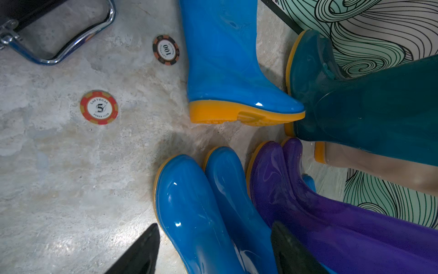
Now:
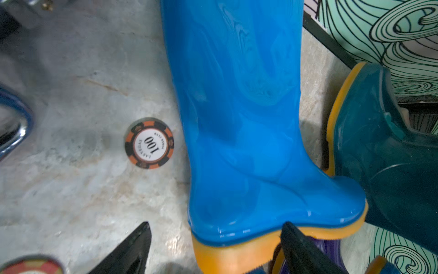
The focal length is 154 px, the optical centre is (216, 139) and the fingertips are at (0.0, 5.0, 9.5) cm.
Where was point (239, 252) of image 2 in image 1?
[215, 105]
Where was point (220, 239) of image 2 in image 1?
[204, 95]
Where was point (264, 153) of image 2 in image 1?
[232, 59]
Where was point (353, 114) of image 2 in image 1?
[301, 63]
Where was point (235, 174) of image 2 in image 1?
[214, 65]
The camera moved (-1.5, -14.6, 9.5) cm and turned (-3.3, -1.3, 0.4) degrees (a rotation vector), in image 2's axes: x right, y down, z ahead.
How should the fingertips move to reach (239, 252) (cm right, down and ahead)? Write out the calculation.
In image 1: (215, 105)
Lens distortion: small
Without the rotation = (215, 105) rotated by (3.3, 1.3, -0.4) degrees = (218, 96)
Shift in y = 96 - 252 = -156 px
Pixels from centre = 96 - 139 = -43 px
Depth = (focal length * move down - pixels from centre * move ahead) / shift = (154 * (-14.6) - (-43) * 9.5) / (-156) = (-2248.4 - (-408.5)) / (-156) = -1839.9 / (-156) = 11.8 cm
Right of the camera: about 1.8 cm
Down from the camera: about 8.1 cm
From the fingertips = (right, down, depth) - fingertips = (1.8, 8.1, 11.8) - (0.0, 5.0, 9.5) = (1.8, 3.1, 2.3) cm
Would closing now pinch that exact spot? no
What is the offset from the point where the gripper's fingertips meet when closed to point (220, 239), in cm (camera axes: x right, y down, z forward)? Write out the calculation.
In image 1: (204, 95)
Lens distortion: small
Without the rotation = (204, 95) rotated by (3.3, 1.3, -0.4) degrees = (207, 85)
Shift in y = 85 - 239 = -154 px
Pixels from centre = 85 - 139 = -54 px
Depth = (focal length * move down - pixels from centre * move ahead) / shift = (154 * (-14.6) - (-54) * 9.5) / (-154) = (-2248.4 - (-513)) / (-154) = -1735.4 / (-154) = 11.3 cm
Right of the camera: about 0.4 cm
Down from the camera: about 6.9 cm
From the fingertips = (right, down, depth) - fingertips = (0.4, 6.9, 11.3) - (0.0, 5.0, 9.5) = (0.4, 1.9, 1.8) cm
Would closing now pinch that exact spot? no
